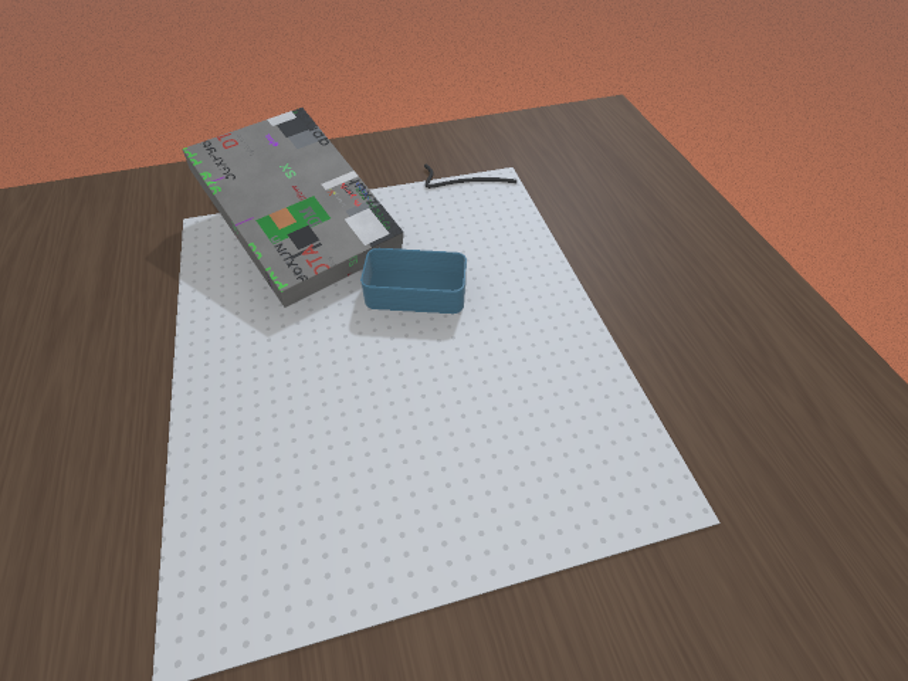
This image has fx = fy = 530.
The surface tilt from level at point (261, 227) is 14 degrees.
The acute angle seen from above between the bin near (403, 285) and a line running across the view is 4 degrees.
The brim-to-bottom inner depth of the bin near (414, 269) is 1.2 inches.
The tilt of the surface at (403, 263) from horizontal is 90 degrees.
